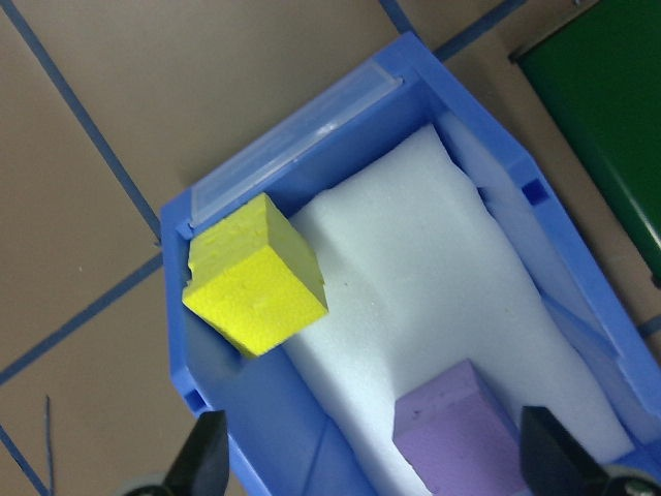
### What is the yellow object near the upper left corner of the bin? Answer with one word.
block

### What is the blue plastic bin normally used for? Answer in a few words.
storing small items

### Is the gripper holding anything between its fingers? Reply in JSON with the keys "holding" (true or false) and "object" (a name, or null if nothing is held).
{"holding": false, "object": null}

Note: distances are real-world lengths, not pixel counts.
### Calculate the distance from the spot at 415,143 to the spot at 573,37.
10.4 centimeters

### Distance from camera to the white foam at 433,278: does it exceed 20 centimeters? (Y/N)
Y

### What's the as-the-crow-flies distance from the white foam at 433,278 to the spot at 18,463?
41.3 centimeters

